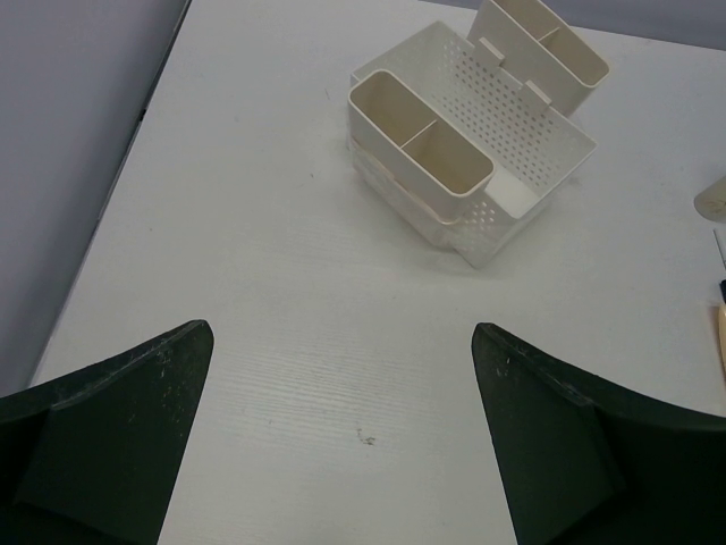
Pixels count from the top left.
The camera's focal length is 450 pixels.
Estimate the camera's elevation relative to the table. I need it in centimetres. It's 39.2 cm up.
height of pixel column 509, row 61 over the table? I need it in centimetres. Its height is 10.9 cm.
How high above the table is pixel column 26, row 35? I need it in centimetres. It's 11.3 cm up.
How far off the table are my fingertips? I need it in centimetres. The tips are 24.7 cm up.
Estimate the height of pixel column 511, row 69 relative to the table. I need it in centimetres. It's 10.5 cm up.
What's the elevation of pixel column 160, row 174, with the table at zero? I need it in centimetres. Its height is 0.0 cm.
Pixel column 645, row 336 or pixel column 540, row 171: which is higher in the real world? Pixel column 540, row 171 is higher.
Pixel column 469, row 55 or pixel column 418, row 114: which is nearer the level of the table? Pixel column 469, row 55 is lower.
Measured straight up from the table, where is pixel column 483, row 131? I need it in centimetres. Its height is 2.4 cm.
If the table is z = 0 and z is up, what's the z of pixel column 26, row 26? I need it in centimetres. Its height is 11.7 cm.
